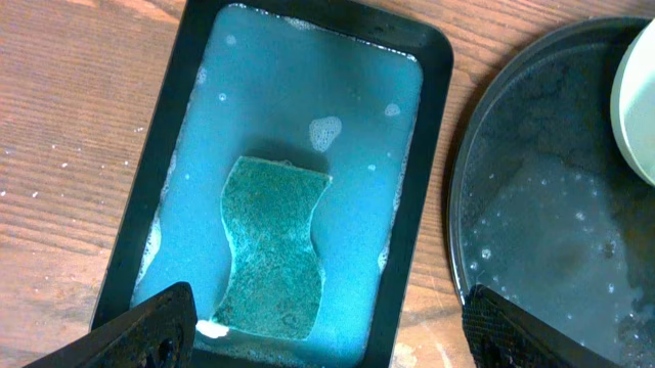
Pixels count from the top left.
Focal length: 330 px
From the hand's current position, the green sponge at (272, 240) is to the left.
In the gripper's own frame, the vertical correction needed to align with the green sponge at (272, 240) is 0.07 meters down.
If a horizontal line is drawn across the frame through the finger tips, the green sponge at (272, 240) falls above it.
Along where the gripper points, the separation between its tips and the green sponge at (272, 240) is 0.13 meters.
